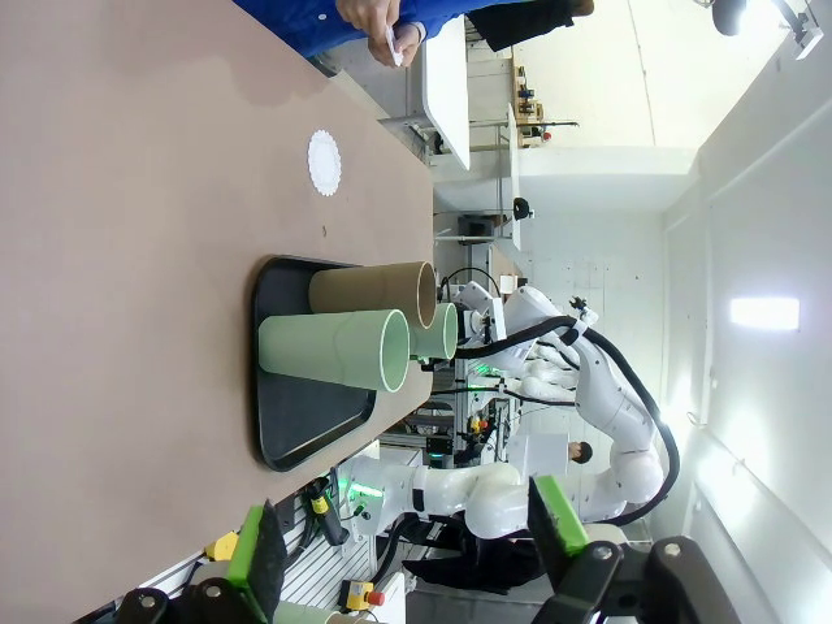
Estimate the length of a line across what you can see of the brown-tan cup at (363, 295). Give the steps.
Real span: about 16.4 cm
Endpoints: (308, 295), (434, 295)
Apparent span = 434 - 308 = 126 px
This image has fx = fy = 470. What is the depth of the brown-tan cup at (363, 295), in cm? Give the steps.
Distance = focal length * real span / apparent span = 470 * 16.4 / 126 = 61.2 cm
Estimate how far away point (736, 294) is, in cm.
302.0
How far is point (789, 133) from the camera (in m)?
2.095
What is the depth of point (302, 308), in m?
0.591
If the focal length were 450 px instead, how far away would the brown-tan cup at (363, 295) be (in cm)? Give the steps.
Distance = focal length * real span / apparent span = 450 * 16.4 / 126 = 58.6 cm
